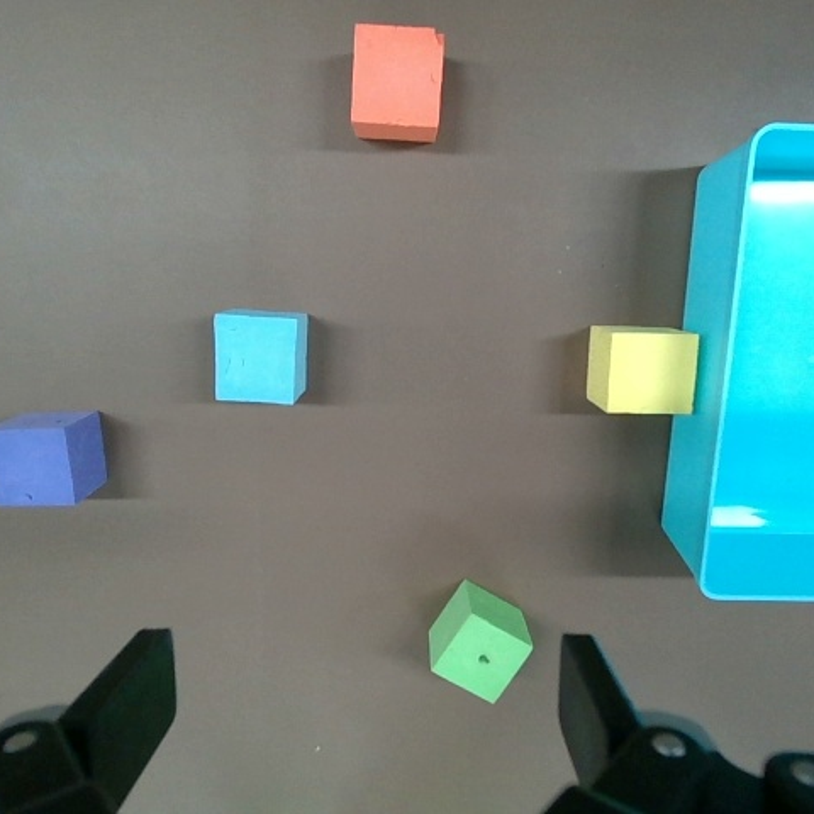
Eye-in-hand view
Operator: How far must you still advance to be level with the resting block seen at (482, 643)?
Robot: Approximately 13.4 inches.
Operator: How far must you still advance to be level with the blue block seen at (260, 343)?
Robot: Approximately 12.5 inches.
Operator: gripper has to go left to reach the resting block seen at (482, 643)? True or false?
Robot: False
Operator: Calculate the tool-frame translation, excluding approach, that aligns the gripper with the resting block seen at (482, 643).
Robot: Shift 2.6 inches to the right and 6.6 inches down.
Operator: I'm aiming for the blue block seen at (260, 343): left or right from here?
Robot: The answer is left.
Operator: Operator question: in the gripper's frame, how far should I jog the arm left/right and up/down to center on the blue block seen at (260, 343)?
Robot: The alignment correction needed for the blue block seen at (260, 343) in the tool frame is 3.9 inches to the left and 2.8 inches up.
